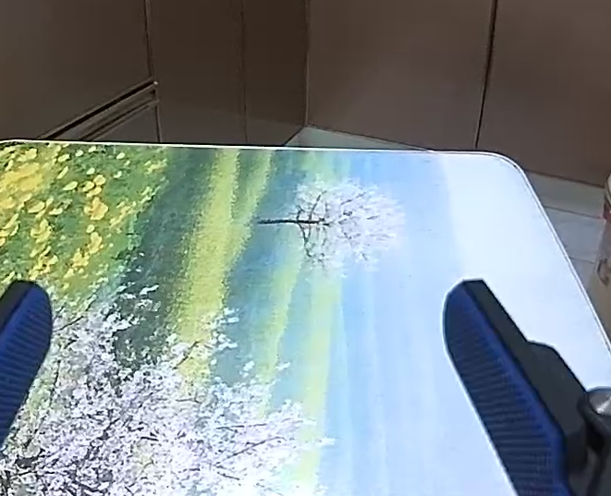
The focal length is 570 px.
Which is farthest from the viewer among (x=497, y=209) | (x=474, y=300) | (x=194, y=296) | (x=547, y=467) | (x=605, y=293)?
(x=605, y=293)

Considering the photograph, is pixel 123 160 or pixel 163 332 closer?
pixel 163 332

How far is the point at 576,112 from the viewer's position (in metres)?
1.133

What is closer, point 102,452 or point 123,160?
point 102,452

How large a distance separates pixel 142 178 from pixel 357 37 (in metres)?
0.882

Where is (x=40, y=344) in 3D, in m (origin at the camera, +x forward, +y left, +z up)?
(0.107, 0.053, -0.022)

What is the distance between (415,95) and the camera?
4.160 feet

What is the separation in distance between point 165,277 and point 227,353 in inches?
3.43

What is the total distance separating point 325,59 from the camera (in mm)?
1305

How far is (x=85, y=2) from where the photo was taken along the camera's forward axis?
623 mm

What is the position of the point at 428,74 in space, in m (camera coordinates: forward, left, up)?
(1.226, -0.284, 0.384)

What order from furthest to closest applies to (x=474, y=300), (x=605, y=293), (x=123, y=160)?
(x=605, y=293)
(x=123, y=160)
(x=474, y=300)

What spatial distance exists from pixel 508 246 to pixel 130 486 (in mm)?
329

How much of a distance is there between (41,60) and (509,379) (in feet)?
2.144

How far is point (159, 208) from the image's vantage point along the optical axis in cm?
47.5

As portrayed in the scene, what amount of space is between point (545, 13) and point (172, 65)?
772mm

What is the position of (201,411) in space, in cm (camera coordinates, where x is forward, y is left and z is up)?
(31.4, 5.7, -9.5)

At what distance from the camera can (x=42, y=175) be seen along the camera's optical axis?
514mm

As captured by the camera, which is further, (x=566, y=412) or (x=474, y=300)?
(x=474, y=300)

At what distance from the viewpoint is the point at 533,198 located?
1.620 feet

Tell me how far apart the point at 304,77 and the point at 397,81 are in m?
0.233

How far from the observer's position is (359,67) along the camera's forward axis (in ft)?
4.219

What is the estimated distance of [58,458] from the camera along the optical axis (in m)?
0.277
